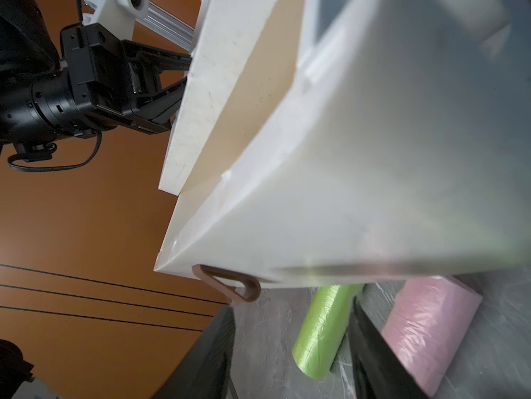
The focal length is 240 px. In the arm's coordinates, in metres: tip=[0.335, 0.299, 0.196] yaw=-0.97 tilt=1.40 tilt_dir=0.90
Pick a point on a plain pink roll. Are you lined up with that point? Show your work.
Plain pink roll: at (437, 304)
Going straight down, the gripper lands at: (518, 366)
Offset right in the picture ≈ -0.017 m
Offset up in the picture ≈ 0.035 m
Picture right, in the arm's axes = (cos(yaw), sin(yaw)) = (cos(-0.97), sin(-0.97)) = (0.565, -0.825)
Picture up, in the arm's axes = (-sin(yaw), cos(yaw)) = (0.825, 0.565)
Move = offset right × picture right + offset up × picture up = -0.017 × (0.565, -0.825) + 0.035 × (0.825, 0.565) = (0.019, 0.034) m
Target = tip + move = (0.335, 0.299) + (0.019, 0.034) = (0.354, 0.333) m
Distance to move = √(0.019² + 0.034²) = 0.039 m
Lined up (within 0.02 m)? 0.039 ≥ 0.02, so no
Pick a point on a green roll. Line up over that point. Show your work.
Green roll: at (323, 330)
Going straight down, the gripper lands at: (518, 366)
Offset right in the picture ≈ -0.157 m
Offset up in the picture ≈ 0.047 m
Picture right, in the arm's axes = (cos(yaw), sin(yaw)) = (cos(-0.97), sin(-0.97)) = (0.565, -0.825)
Picture up, in the arm's axes = (-sin(yaw), cos(yaw)) = (0.825, 0.565)
Move = offset right × picture right + offset up × picture up = -0.157 × (0.565, -0.825) + 0.047 × (0.825, 0.565) = (-0.050, 0.156) m
Target = tip + move = (0.335, 0.299) + (-0.050, 0.156) = (0.285, 0.455) m
Distance to move = √((-0.050)² + 0.156²) = 0.164 m
Lined up before moving (within 0.02 m)? 0.164 ≥ 0.02, so no
